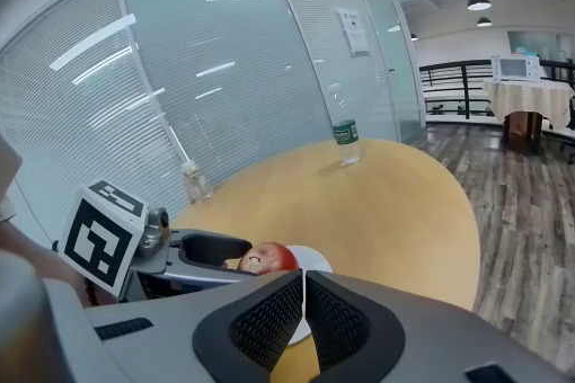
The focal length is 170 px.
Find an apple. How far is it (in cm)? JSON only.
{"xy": [266, 257], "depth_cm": 18.6}
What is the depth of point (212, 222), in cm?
48.8
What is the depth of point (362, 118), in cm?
154.8
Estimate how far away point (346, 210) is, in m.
0.329
